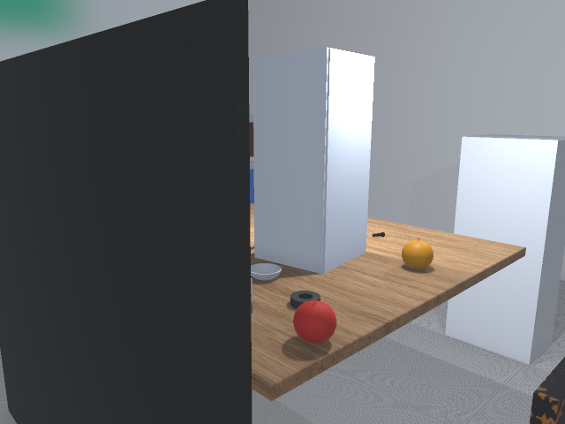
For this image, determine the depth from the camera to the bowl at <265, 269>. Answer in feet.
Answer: 4.0 feet.
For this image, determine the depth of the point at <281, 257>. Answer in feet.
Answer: 4.3 feet.
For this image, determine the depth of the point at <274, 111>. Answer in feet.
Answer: 4.1 feet.
